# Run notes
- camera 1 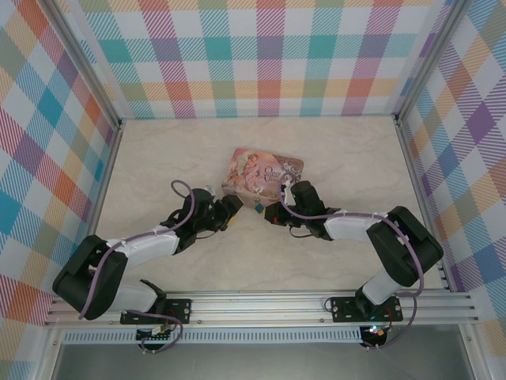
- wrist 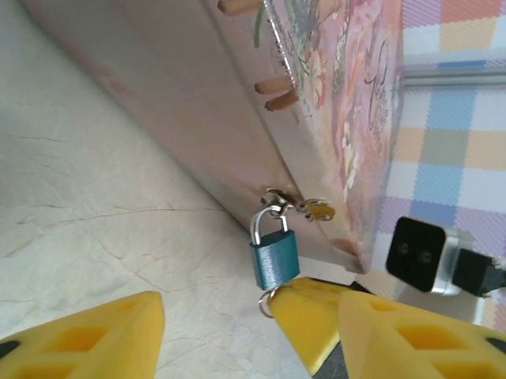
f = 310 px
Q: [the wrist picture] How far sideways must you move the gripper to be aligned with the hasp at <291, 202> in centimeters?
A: It's 2.1 centimeters to the right.
